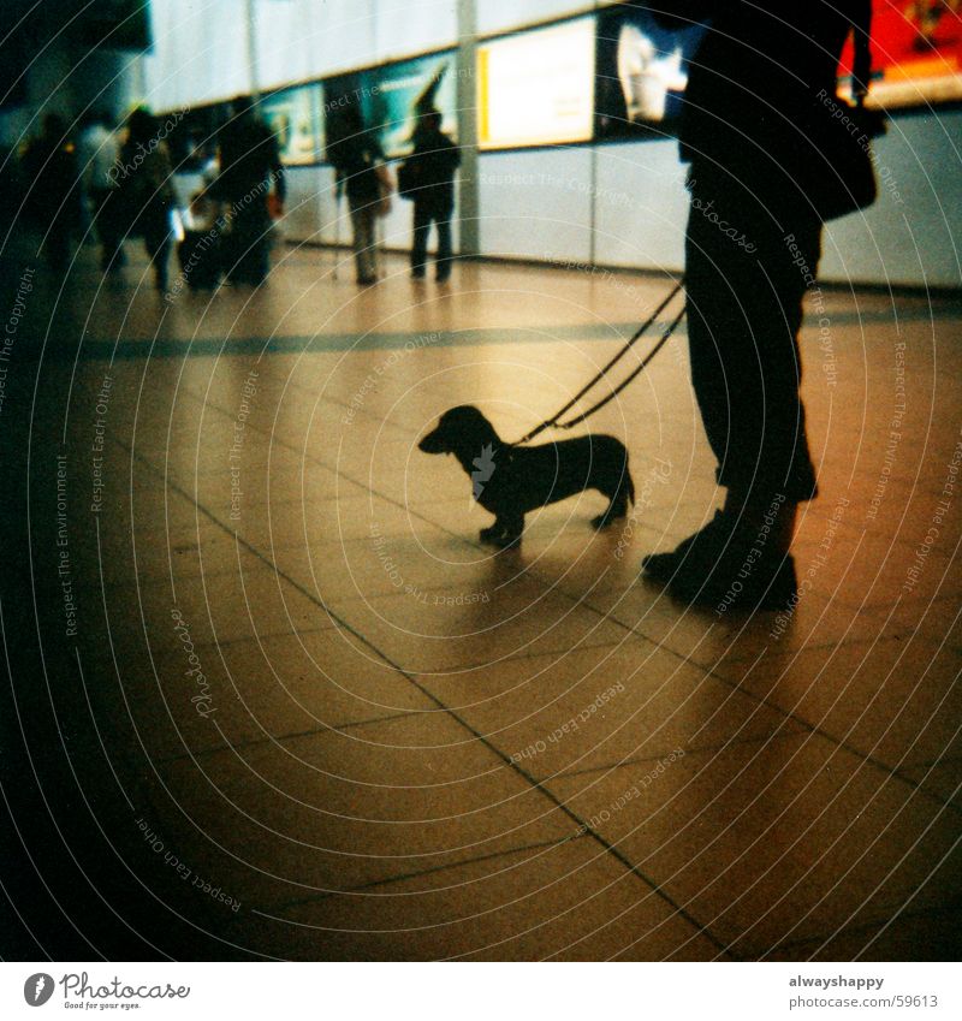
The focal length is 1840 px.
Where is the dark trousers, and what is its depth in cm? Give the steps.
Pixel: (750, 333)
Edges: (731, 179), (765, 499)
Apparent size = √((765 − 731)² + (499 − 179)²) = 322 px
Actual size ≈ 61.4 cm
Distance from the camera = focal length × actual size / apparent size = 1840 × 61.4 / 322 = 350.9 cm
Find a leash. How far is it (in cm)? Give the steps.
Pixel: (610, 367)
Edges: (518, 443), (683, 285)
Apparent size = √((683 − 518)² + (443 − 285)²) = 228 px
Actual size ≈ 43.1 cm
Distance from the camera = focal length × actual size / apparent size = 1840 × 43.1 / 228 = 347.8 cm
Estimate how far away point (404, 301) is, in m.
3.359
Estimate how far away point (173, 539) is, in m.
3.357
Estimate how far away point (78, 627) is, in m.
3.372
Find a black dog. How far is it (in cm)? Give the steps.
Pixel: (530, 472)
Edges: (417, 445), (634, 491)
Apparent size = √((634 − 417)² + (491 − 445)²) = 222 px
Actual size ≈ 42.2 cm
Distance from the camera = focal length × actual size / apparent size = 1840 × 42.2 / 222 = 349.8 cm
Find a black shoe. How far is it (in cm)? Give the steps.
Pixel: (726, 569)
Edges: (643, 559), (795, 579)
Apparent size = √((795 − 643)² + (579 − 559)²) = 153 px
Actual size ≈ 29.8 cm
Distance from the camera = focal length × actual size / apparent size = 1840 × 29.8 / 153 = 358.4 cm
